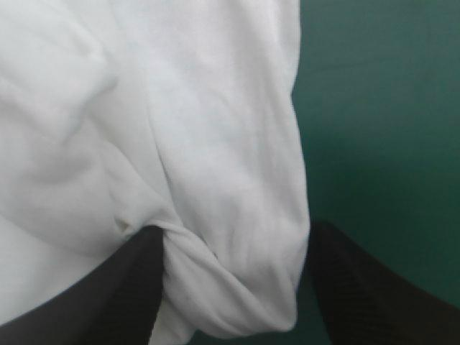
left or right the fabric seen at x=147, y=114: Left.
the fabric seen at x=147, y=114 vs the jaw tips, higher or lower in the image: Higher.
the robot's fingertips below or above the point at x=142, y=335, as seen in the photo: Above.
